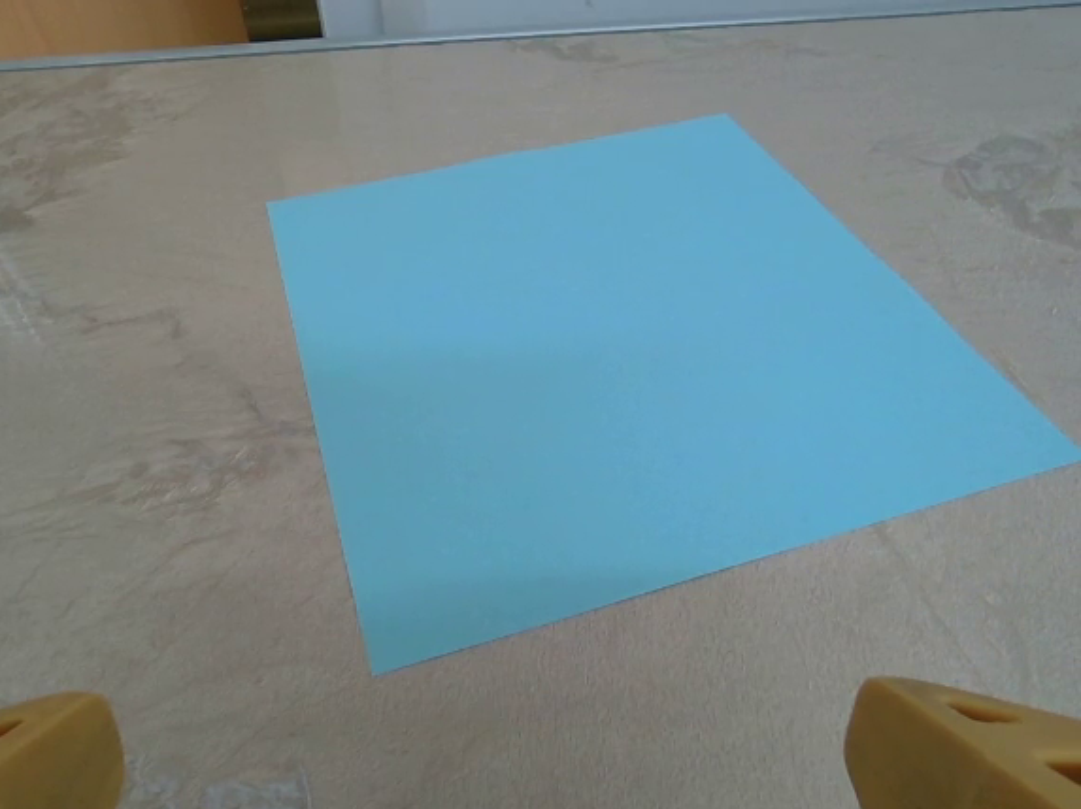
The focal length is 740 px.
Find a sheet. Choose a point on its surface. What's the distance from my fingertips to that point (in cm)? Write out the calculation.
Where the fingertips would meet: at (476, 716), depth ≈ 9.4 cm
Sheet: at (638, 359), depth ≈ 22.4 cm
Forward = object depth - fingertip depth = 22.4 - 9.4 = 13.0 cm
Right of the fingertips ≈ 5.1 cm
Down from the fingertips ≈ -6.1 cm
Straight-line distance = sqrt(forward^2 + right^2 + down^2) = sqrt(13.0^2 + 5.1^2 + (-6.1)^2) = 15.2 cm
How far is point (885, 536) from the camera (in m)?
0.182
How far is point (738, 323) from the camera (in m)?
0.231
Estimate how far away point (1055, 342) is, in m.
0.221
